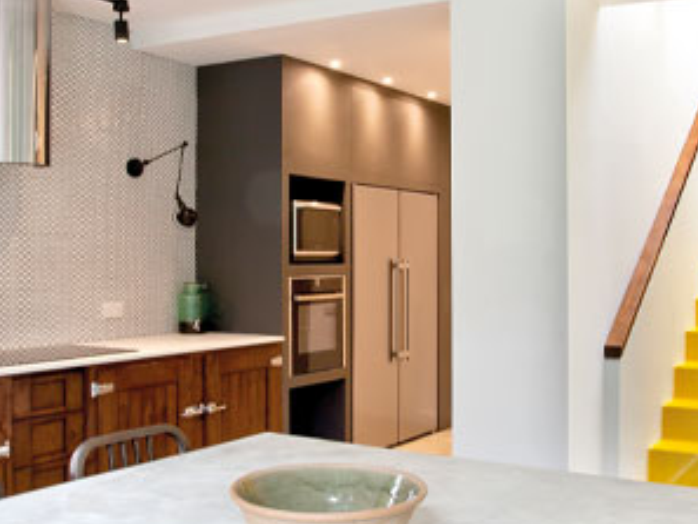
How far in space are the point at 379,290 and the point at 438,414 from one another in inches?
45.3

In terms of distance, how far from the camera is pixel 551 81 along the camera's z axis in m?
3.57

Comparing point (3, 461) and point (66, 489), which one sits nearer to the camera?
point (66, 489)

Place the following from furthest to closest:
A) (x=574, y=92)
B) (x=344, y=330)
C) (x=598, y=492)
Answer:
(x=344, y=330), (x=574, y=92), (x=598, y=492)

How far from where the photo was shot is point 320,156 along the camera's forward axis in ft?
17.2

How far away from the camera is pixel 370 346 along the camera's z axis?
5.65 metres

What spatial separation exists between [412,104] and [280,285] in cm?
180

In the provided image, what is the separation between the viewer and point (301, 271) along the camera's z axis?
5.11 metres

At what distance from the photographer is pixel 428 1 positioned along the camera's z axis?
3.92 m

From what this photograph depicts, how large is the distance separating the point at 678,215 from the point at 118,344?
2837 mm

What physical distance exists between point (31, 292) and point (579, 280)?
8.34 feet

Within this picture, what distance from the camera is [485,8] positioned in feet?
12.1

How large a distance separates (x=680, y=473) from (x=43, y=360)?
109 inches

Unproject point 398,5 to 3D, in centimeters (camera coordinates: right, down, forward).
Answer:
(22, -111, 399)

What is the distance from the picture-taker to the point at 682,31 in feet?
17.0

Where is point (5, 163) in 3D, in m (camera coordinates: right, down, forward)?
(-1.50, -0.43, 4.10)

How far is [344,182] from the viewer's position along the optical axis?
546 centimetres

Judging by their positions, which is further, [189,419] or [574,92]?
[189,419]

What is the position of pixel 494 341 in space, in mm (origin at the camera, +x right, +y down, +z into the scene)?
(581, 316, 3690)

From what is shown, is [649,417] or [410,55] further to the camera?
[410,55]

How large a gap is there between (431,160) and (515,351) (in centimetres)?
288

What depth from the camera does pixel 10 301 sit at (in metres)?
4.33

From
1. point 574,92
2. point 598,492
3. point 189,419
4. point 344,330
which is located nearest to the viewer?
point 598,492
